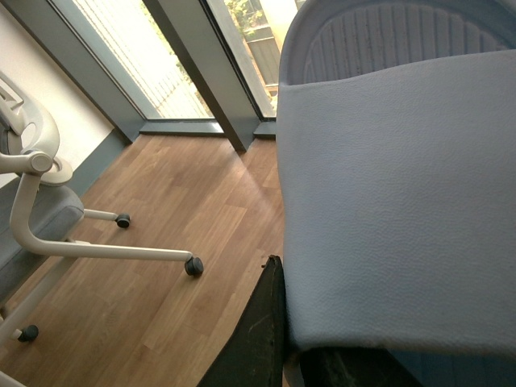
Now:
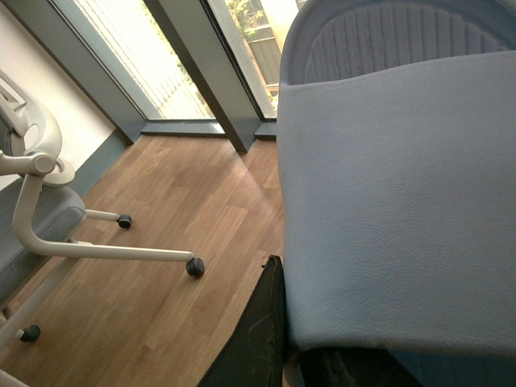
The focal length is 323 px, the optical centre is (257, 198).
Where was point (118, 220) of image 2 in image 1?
[116, 220]
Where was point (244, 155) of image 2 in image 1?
[243, 154]
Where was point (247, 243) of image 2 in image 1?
[245, 243]
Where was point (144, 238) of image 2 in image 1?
[143, 237]
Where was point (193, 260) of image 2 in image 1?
[191, 259]
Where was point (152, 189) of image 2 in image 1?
[151, 189]
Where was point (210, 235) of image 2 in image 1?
[209, 235]
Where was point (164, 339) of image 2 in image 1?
[162, 339]
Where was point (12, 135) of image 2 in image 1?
[9, 134]
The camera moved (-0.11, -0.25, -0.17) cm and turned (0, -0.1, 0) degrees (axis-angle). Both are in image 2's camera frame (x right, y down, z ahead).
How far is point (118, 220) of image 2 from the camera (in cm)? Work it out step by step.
Same point in image 1: (116, 220)
Lens distortion: small
Without the rotation = (116, 220) rotated by (0, 0.1, 0) degrees = (117, 220)
Shift in x = 117 − 118 = -1 px, too small to triangulate
Depth by eye ≈ 127.1 cm
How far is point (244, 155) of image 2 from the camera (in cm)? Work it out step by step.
Same point in image 1: (243, 154)
Lens distortion: small
Without the rotation = (243, 154) rotated by (0, 0.1, 0) degrees = (244, 154)
Shift in y = 154 − 155 = -1 px, too small to triangulate
Depth by eye ≈ 127.8 cm
